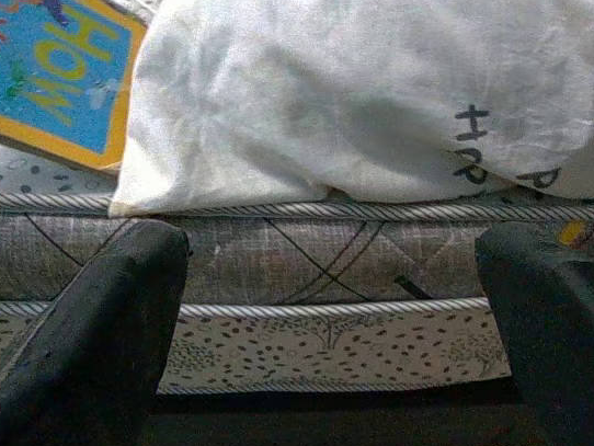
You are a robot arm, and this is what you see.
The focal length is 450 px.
- Camera-to-mattress at (x=310, y=248) range (cm)? A rough figure will do.
- 27 centimeters
- Camera-to-surface at (x=529, y=374) range (cm)? A rough figure will do.
- 8 centimeters
- Camera-to-surface at (x=272, y=220) range (cm)? A rough figure will do.
- 26 centimeters
- Camera-to-surface at (x=543, y=179) range (cm)? A rough figure will do.
- 24 centimeters
- Camera-to-surface at (x=309, y=187) range (cm)? A rough figure will do.
- 25 centimeters
- Camera-to-surface at (x=289, y=216) range (cm)? A rough figure will do.
- 26 centimeters
- Tell me the distance from the viewpoint to the surface at (x=486, y=195). I need it in cm. A rough figure will do.
- 27 centimeters
- From the camera, how far is the surface at (x=355, y=393) (cm)? A rough figure will do.
- 41 centimeters
